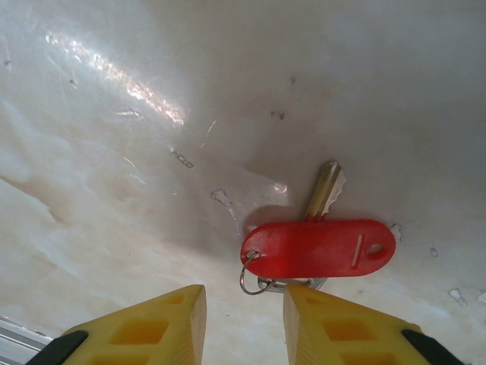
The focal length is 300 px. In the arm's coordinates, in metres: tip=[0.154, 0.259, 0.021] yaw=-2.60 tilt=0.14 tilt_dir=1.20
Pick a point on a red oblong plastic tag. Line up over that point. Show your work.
Red oblong plastic tag: at (319, 249)
Spot straight below the gripper: (246, 284)
Gap right in the image ~ 0.022 m
Gap up in the image ~ 0.014 m
Image right, in the arm's axes = (cos(yaw), sin(yaw)) = (cos(-2.60), sin(-2.60)) = (-0.857, -0.516)
Image up, in the arm's axes = (-sin(yaw), cos(yaw)) = (0.516, -0.857)
Move = gap right * image right + gap up * image up = 0.022 * (-0.857, -0.516) + 0.014 * (0.516, -0.857) = (-0.012, -0.023) m
Target = tip + move = (0.154, 0.259) + (-0.012, -0.023) = (0.142, 0.236) m
Distance to move = sqrt((-0.012)**2 + (-0.023)**2) = 0.026 m
Lined up before moving (within 0.02 m)? 0.026 >= 0.02, so no
